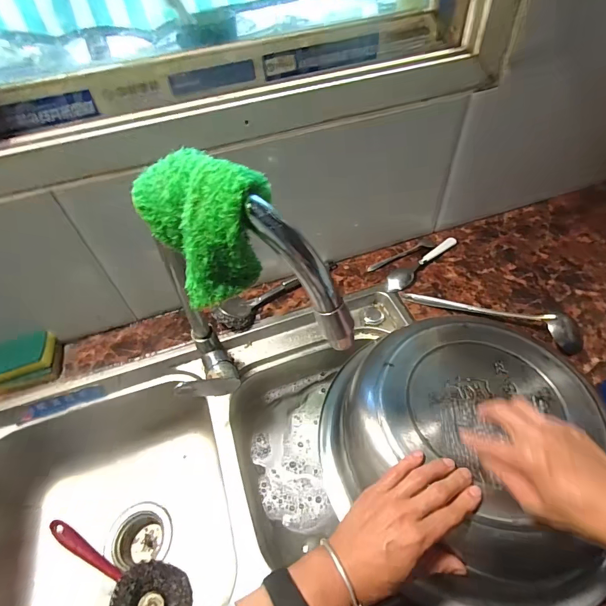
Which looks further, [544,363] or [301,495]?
[301,495]

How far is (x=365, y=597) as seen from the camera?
30.2 cm

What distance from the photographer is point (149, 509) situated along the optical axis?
2.112ft

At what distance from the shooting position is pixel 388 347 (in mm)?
471

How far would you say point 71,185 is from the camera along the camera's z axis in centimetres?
45.2

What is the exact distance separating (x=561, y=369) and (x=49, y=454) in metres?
0.759

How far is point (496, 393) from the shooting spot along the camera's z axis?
1.354ft

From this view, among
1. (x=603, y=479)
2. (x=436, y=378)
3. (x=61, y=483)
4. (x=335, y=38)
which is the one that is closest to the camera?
(x=603, y=479)

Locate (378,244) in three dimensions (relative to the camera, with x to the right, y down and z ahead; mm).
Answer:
(155, -120, 758)

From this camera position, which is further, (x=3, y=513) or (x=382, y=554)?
(x=3, y=513)

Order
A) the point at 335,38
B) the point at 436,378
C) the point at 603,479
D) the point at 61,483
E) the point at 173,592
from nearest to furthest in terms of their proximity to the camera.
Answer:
the point at 603,479 < the point at 436,378 < the point at 335,38 < the point at 173,592 < the point at 61,483

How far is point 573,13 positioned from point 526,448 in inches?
35.46

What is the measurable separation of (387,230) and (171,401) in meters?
0.576

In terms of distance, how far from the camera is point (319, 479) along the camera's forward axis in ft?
1.848

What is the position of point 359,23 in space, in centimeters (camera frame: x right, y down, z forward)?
(7.4, -37.1, 48.9)

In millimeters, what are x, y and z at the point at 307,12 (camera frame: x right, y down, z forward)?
(18, -1142, 1451)

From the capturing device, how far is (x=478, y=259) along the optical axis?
2.283 ft

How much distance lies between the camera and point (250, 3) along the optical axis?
136.2 cm

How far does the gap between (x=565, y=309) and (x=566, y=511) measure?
43.0 centimetres

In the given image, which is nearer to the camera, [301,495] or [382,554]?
[382,554]

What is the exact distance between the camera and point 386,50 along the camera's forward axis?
516 mm

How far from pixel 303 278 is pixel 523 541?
39.6 cm

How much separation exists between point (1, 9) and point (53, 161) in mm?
1134
